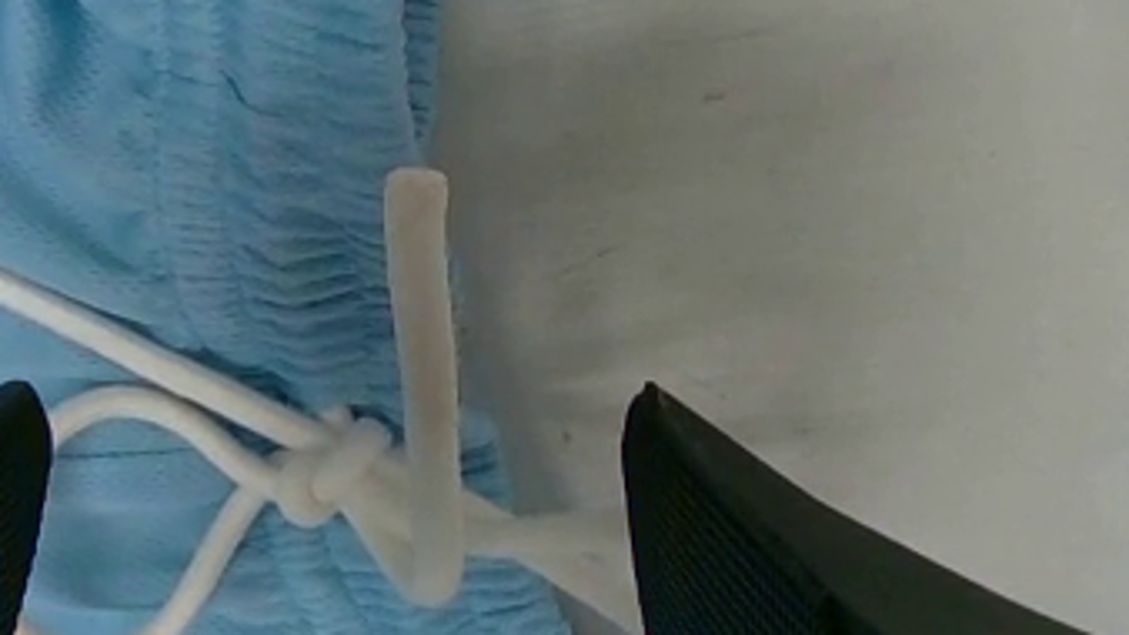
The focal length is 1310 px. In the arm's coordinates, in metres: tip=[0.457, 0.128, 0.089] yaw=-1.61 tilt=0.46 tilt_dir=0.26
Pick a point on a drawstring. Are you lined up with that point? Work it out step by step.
Drawstring: at (329, 446)
Spot straight below the gripper: (387, 250)
Error right in the image ≈ -0.010 m
Error up in the image ≈ -0.037 m
Image right, in the arm's axes = (cos(yaw), sin(yaw)) = (cos(-1.61), sin(-1.61)) = (-0.039, -0.999)
Image up, in the arm's axes = (-sin(yaw), cos(yaw)) = (0.999, -0.039)
Move = error right × image right + error up × image up = -0.010 × (-0.039, -0.999) + (-0.037) × (0.999, -0.039) = (-0.037, 0.011) m
Target = tip + move = (0.457, 0.128) + (-0.037, 0.011) = (0.420, 0.139) m
Length of the move = √((-0.037)² + 0.011²) = 0.039 m
Lined up (within 0.02 m)? 0.039 ≥ 0.02, so no
